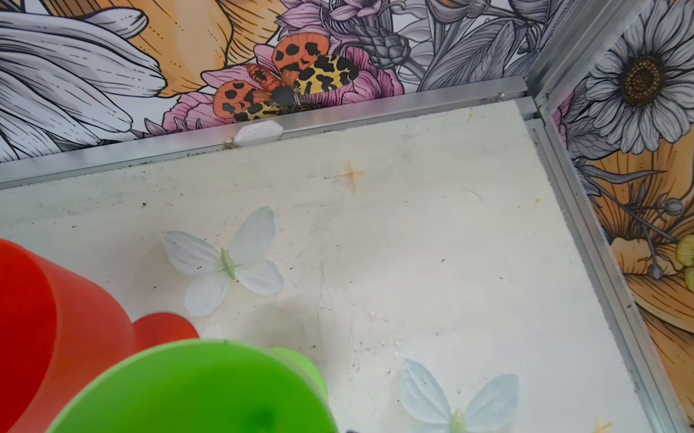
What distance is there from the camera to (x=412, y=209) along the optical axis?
335 mm

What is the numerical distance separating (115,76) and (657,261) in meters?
0.54

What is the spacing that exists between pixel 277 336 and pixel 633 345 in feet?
1.21

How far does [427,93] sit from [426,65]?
0.107 ft

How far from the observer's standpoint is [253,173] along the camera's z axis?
339 mm

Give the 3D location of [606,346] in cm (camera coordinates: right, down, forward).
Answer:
(23.6, 11.1, 29.2)

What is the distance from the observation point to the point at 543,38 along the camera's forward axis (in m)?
0.40

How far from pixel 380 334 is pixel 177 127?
0.30 metres

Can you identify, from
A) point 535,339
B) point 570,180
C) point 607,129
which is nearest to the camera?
point 535,339

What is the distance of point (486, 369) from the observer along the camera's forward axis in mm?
278

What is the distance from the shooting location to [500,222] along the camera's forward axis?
33.5cm

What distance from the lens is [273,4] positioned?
0.29 meters

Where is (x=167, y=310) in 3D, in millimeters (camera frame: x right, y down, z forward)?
(-158, 79, 281)

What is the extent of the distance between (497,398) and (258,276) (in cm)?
23.3

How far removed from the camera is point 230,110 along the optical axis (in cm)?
37.0

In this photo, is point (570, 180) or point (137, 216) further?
point (570, 180)

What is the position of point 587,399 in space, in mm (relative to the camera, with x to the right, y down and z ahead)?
(209, 149, 273)

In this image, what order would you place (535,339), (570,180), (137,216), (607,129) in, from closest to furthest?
(535,339)
(137,216)
(607,129)
(570,180)

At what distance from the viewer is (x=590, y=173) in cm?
40.2

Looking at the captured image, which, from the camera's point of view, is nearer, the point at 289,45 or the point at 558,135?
the point at 289,45

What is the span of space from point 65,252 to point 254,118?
8.71 inches

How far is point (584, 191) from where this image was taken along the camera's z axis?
40.9 cm

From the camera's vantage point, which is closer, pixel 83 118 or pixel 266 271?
pixel 266 271
